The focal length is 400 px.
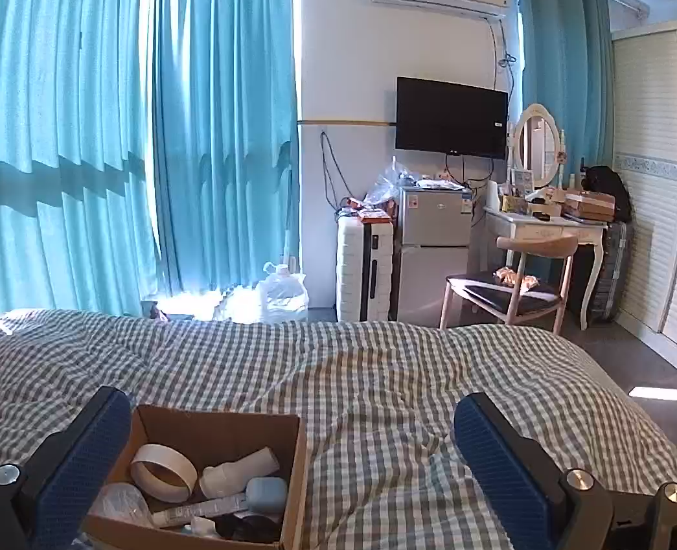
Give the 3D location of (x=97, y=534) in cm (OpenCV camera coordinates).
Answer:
(-22.8, 25.7, 27.8)

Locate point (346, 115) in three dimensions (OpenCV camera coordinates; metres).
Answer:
(0.065, -0.950, 2.261)

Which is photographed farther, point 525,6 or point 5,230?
point 525,6

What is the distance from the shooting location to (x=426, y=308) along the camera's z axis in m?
2.248

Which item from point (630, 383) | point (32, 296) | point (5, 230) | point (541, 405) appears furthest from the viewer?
point (630, 383)

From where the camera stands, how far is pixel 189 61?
210.3cm

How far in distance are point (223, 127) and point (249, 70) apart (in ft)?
1.314

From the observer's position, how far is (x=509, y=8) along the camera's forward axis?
2050 millimetres

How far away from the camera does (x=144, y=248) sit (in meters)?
2.211

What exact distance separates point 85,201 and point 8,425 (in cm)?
135.7

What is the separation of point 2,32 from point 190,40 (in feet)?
4.782

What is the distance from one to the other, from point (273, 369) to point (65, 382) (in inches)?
14.79

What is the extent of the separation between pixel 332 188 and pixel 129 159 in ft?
3.987

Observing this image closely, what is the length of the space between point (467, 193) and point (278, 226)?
1.193 meters

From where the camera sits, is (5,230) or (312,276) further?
(312,276)

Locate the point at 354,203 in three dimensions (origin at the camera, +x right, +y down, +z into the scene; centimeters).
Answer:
(9.2, -40.5, 226.0)

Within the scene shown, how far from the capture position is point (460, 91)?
7.107ft

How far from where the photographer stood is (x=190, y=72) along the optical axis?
2132mm

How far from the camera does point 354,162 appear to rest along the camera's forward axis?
7.694 ft

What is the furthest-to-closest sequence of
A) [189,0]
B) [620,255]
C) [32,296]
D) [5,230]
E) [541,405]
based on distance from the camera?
[620,255] > [189,0] > [32,296] > [5,230] > [541,405]

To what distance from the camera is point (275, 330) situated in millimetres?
825

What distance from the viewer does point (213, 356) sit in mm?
719

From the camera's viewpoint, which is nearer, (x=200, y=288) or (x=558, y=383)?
(x=558, y=383)
